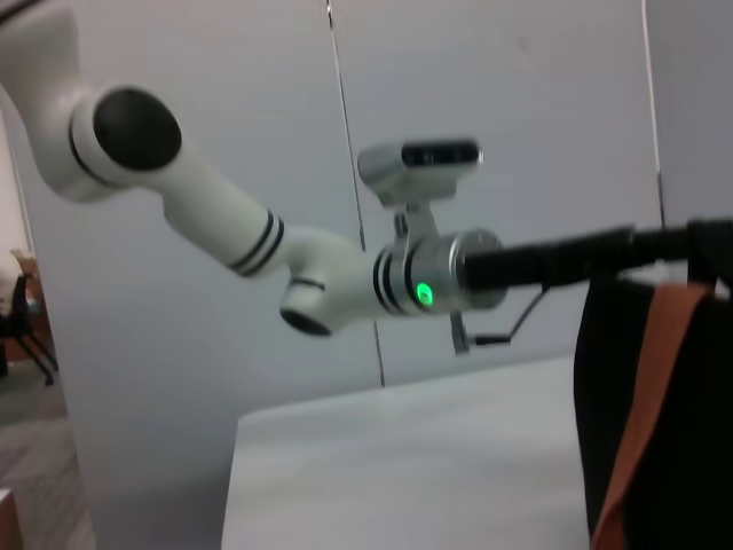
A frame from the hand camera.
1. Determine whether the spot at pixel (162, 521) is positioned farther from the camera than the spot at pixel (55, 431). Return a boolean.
false
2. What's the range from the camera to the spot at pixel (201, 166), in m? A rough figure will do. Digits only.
0.51
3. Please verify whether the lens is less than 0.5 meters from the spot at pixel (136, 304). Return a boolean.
false
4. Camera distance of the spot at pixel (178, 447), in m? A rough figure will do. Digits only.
0.88
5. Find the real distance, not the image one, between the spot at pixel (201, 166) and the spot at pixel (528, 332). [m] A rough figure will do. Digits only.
0.57
